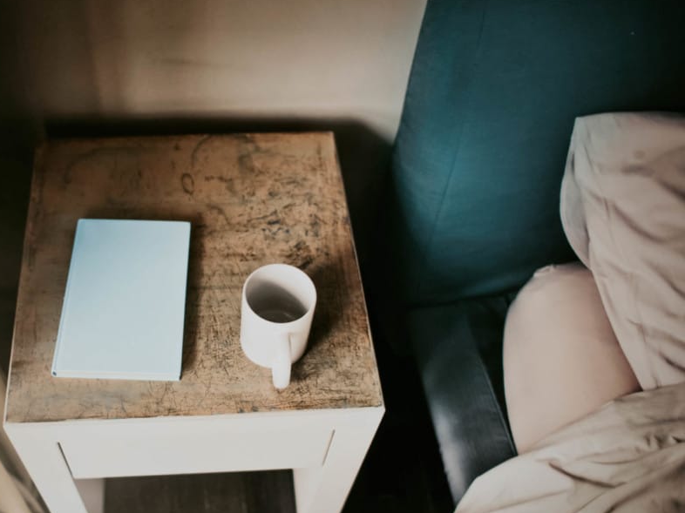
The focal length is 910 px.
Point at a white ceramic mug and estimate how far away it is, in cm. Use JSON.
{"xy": [276, 318], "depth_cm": 104.9}
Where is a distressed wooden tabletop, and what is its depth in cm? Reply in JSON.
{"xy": [224, 250], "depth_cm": 112.2}
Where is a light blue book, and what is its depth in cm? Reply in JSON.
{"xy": [124, 300], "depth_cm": 106.7}
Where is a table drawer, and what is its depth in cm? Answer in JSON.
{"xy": [196, 451], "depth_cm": 109.3}
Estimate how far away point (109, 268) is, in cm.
108.7
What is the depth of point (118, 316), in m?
1.055
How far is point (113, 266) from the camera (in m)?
1.089
